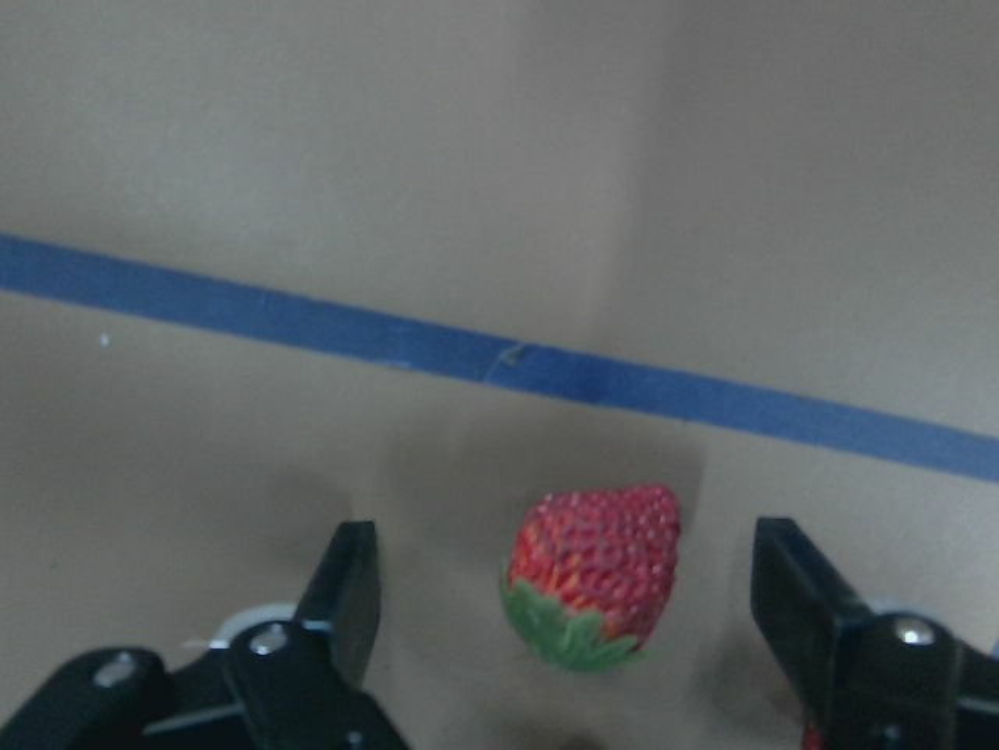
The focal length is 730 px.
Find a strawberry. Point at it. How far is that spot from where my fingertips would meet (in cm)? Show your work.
Where the fingertips would meet: pixel (564, 549), depth ≈ 15.9 cm
Strawberry: pixel (587, 578), depth ≈ 12.5 cm
Ahead = object depth - fingertip depth = 12.5 - 15.9 = -3.4 cm
Right of the fingertips ≈ 0.2 cm
Down from the fingertips ≈ -0.3 cm
Distance = √(ahead² + right² + down²) = √((-3.4)² + 0.2² + (-0.3)²) = 3.4 cm
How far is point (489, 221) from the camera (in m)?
0.130
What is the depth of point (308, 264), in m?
0.130
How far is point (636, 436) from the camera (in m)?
0.147
